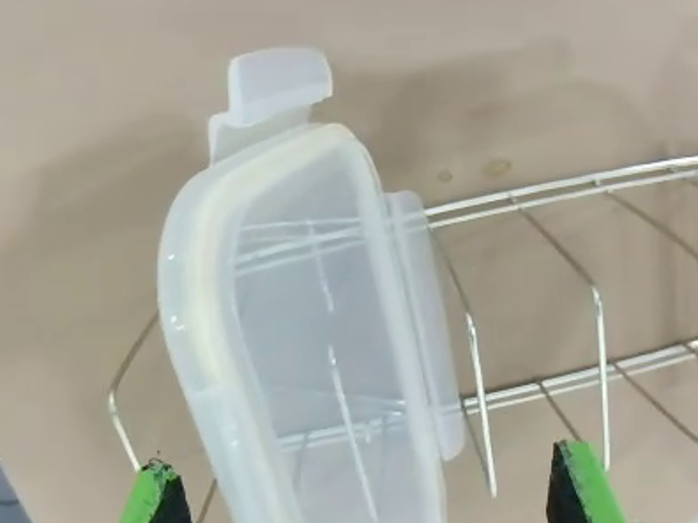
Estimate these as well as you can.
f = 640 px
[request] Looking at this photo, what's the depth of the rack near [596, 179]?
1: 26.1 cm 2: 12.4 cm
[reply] 1
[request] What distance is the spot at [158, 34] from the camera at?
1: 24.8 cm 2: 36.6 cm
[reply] 1
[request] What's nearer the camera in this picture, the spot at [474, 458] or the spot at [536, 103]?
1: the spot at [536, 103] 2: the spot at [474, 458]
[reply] 1
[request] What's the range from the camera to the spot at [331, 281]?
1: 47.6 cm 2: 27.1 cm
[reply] 2
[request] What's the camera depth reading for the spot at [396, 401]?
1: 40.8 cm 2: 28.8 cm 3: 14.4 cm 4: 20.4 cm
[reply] 2
